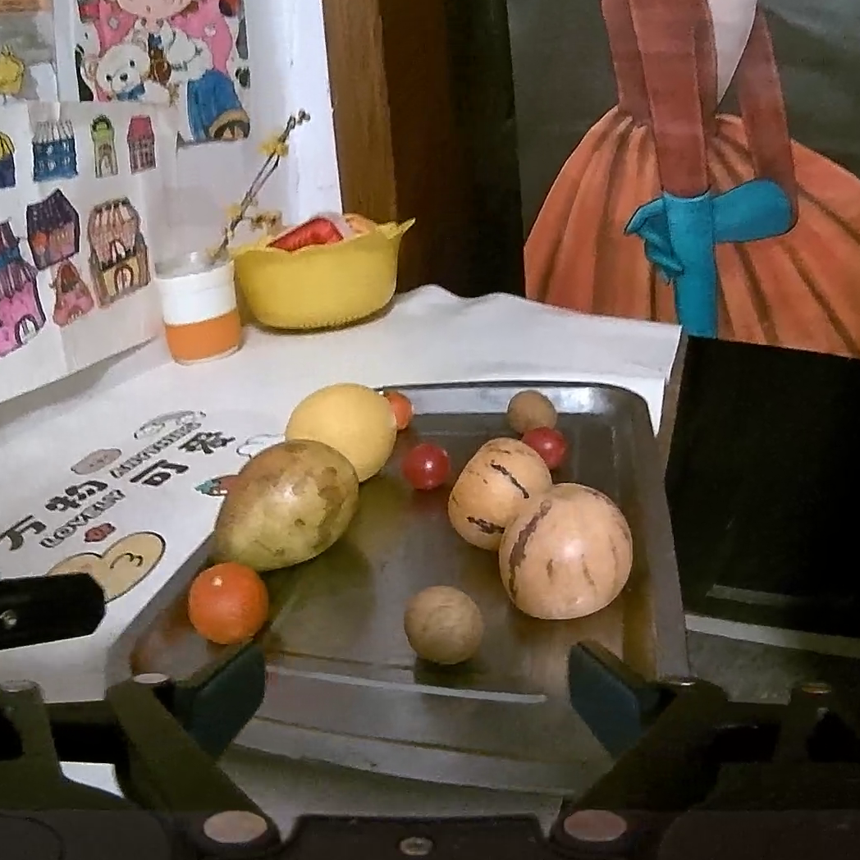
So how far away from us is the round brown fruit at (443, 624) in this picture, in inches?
Its depth is about 8.0 in.
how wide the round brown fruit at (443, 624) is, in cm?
The round brown fruit at (443, 624): about 2.7 cm.
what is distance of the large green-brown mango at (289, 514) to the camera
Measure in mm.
249 mm or so.
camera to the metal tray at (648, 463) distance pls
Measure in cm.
The depth is 29.4 cm.
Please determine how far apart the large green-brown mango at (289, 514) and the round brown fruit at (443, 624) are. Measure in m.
roughly 0.085 m
